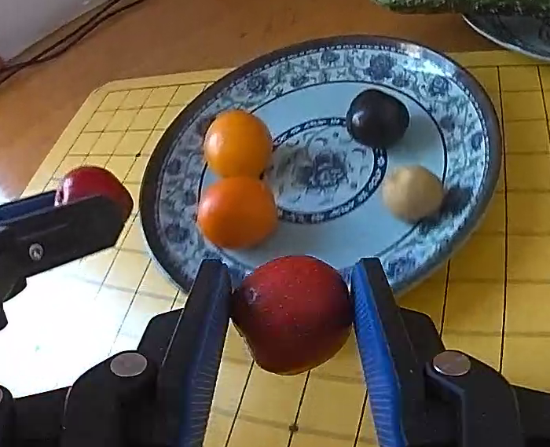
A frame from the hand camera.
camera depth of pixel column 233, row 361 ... 192 mm
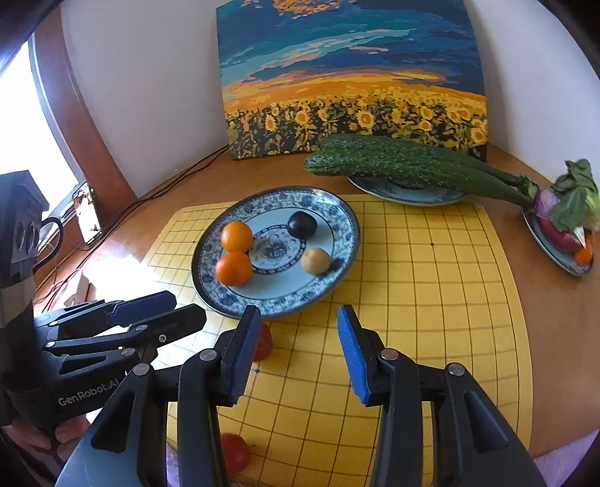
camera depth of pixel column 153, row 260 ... 280 mm
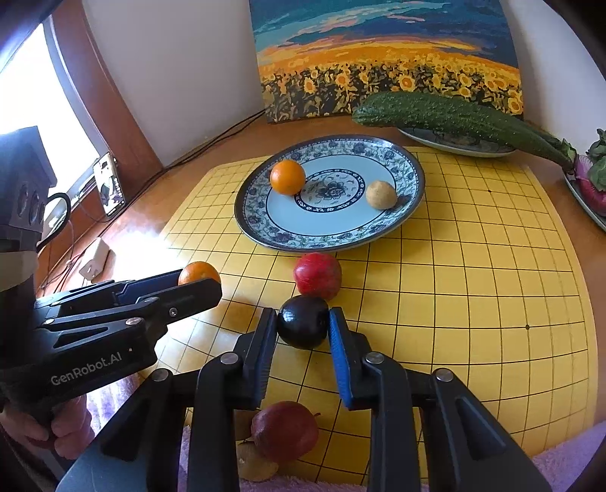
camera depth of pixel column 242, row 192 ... 224 mm
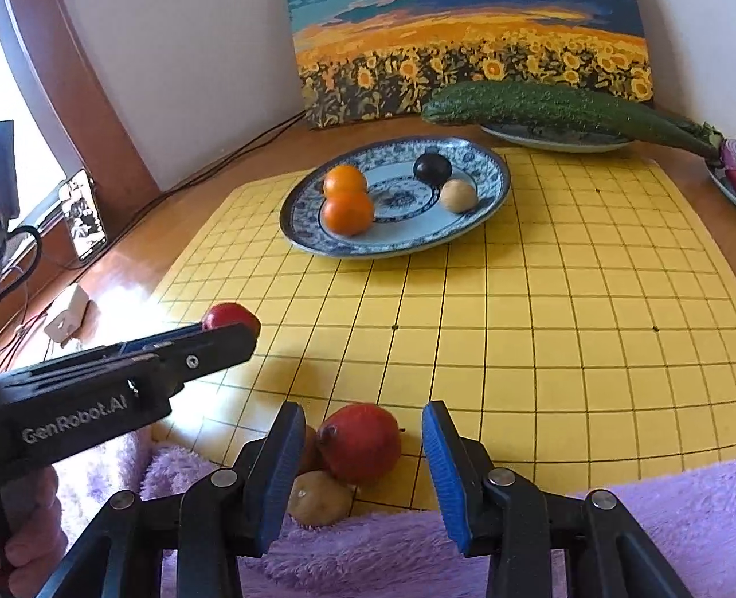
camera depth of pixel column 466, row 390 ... 148 mm
